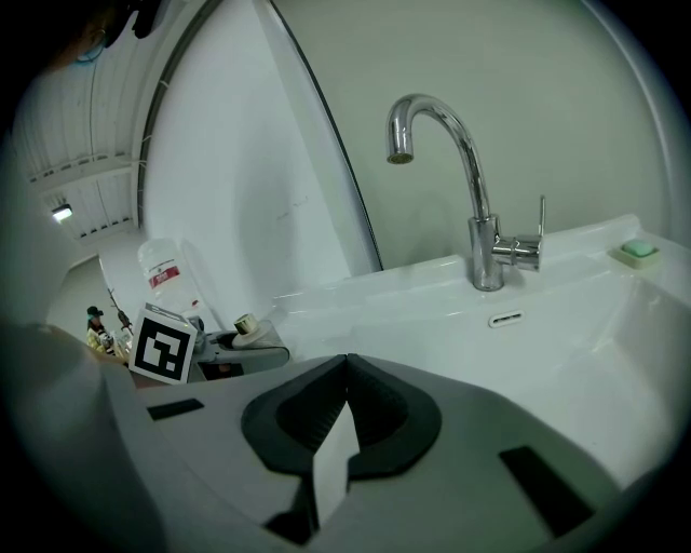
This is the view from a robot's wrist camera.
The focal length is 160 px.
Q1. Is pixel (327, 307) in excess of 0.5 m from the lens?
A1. no

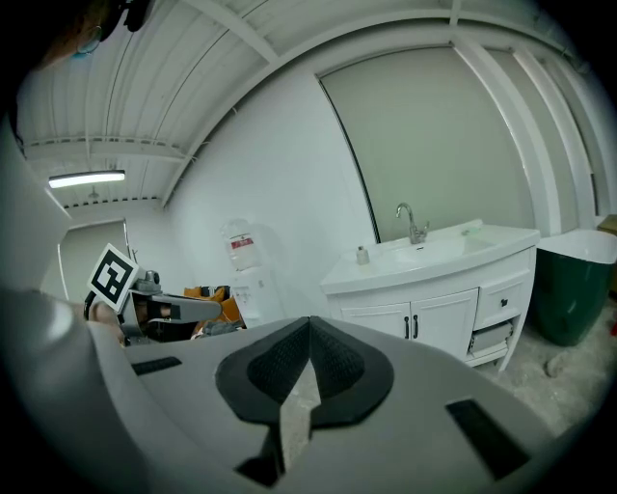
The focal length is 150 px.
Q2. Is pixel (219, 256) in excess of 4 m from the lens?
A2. no

